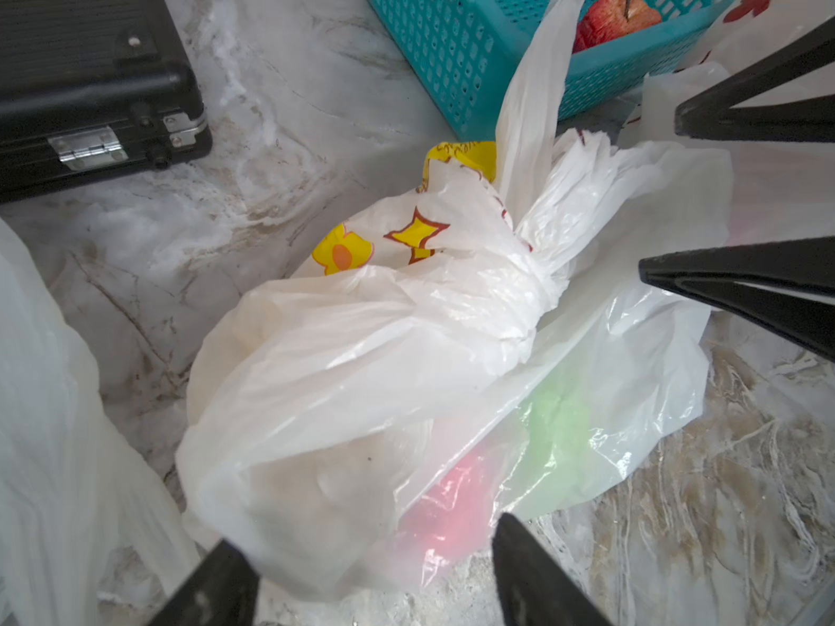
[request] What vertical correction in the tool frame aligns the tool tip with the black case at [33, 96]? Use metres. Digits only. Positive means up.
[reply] +0.106
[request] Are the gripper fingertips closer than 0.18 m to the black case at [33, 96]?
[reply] nope
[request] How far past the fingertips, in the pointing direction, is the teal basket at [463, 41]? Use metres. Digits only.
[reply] 0.222
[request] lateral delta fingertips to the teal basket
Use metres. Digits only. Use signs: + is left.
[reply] -0.055
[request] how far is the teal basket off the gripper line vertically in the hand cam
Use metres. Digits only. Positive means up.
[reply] +0.141
